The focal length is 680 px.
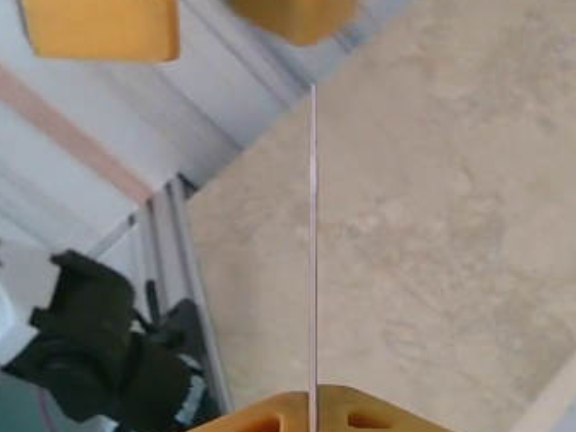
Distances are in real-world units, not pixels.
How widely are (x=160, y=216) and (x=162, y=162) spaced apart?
6.8cm

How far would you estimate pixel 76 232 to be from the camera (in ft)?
2.629

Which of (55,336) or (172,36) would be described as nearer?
(172,36)

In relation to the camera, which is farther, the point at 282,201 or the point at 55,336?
the point at 282,201

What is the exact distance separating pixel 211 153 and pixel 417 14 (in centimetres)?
28.4

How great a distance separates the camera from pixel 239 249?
2.020 ft

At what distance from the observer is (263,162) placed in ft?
2.231

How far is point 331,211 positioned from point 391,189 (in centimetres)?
5.8

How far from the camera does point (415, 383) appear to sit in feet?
1.329

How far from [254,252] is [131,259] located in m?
0.200

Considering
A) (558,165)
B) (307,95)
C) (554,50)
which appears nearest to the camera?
(558,165)

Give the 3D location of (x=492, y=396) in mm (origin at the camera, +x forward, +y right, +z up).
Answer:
(367, 111, -98)

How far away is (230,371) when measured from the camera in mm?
524

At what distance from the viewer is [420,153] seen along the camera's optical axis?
52.5cm

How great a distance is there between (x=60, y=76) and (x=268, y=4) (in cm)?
59.6

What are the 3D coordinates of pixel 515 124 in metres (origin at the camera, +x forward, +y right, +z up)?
(0.474, 0.163, 0.066)

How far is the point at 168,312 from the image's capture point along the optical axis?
23.97 inches

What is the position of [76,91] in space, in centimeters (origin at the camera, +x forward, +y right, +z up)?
(71.0, -22.2, 13.1)

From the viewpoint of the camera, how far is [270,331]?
1.707ft

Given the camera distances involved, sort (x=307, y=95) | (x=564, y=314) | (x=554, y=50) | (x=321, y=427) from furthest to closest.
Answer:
(x=307, y=95) → (x=554, y=50) → (x=564, y=314) → (x=321, y=427)

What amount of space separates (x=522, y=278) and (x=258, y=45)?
0.434 meters

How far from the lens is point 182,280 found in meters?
0.646

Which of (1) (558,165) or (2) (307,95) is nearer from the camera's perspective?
(1) (558,165)
